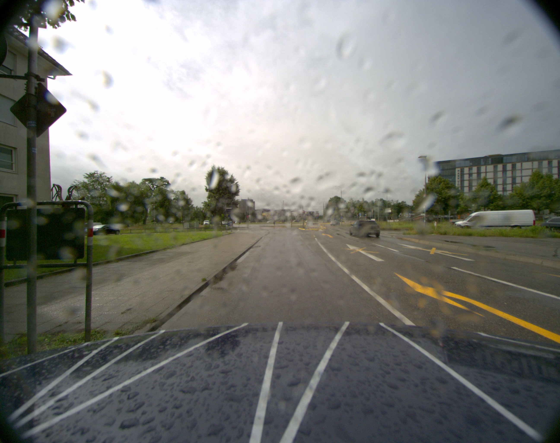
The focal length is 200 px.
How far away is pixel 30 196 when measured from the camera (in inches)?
467

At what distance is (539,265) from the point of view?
20.3ft

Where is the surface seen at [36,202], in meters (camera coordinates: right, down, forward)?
(-15.16, -1.31, 12.20)

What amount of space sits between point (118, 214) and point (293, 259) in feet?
164

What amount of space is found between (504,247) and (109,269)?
17292 mm

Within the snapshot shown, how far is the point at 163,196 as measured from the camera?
156ft

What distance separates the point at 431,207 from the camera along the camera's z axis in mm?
52616

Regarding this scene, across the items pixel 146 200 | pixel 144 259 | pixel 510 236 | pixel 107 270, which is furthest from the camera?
pixel 146 200

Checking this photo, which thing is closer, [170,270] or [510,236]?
[170,270]

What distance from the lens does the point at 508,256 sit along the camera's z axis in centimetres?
755

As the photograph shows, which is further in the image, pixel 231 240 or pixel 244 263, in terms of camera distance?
pixel 231 240

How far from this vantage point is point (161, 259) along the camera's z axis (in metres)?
8.50

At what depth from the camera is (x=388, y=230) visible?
95.9ft

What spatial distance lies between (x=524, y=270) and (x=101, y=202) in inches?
2640

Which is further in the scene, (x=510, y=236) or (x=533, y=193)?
(x=533, y=193)

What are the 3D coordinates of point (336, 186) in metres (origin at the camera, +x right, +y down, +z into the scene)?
(14.37, -9.46, 50.90)

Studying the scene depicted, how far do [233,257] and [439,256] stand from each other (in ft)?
29.6

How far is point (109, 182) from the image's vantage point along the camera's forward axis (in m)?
46.9

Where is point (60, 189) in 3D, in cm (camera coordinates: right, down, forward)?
(-1778, -272, 1583)

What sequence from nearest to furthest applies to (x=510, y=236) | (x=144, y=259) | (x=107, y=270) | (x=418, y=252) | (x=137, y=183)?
1. (x=107, y=270)
2. (x=144, y=259)
3. (x=418, y=252)
4. (x=510, y=236)
5. (x=137, y=183)

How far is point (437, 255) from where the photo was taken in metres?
8.89

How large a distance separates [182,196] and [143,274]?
59.3 meters

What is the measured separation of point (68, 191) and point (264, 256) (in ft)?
59.3
